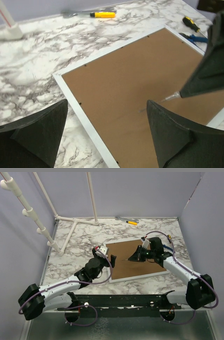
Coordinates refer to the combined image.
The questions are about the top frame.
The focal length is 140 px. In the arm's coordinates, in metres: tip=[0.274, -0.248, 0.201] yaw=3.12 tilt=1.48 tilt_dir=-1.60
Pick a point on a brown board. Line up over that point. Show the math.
Brown board: at (140, 80)
Where the gripper would land: (103, 140)
Gap right in the picture ≈ 0.095 m
Gap up in the picture ≈ 0.156 m
Picture right, in the arm's axes = (cos(yaw), sin(yaw)) = (cos(3.12), sin(3.12)) = (-1.000, 0.022)
Picture up, in the arm's axes = (-sin(yaw), cos(yaw)) = (-0.022, -1.000)
Move = gap right × picture right + gap up × picture up = 0.095 × (-1.000, 0.022) + 0.156 × (-0.022, -1.000) = (-0.098, -0.154) m
Target = tip + move = (0.274, -0.248) + (-0.098, -0.154) = (0.176, -0.402) m
Length of the move = √((-0.098)² + (-0.154)²) = 0.183 m
Lined up before moving (within 0.02 m)? 0.183 ≥ 0.02, so no
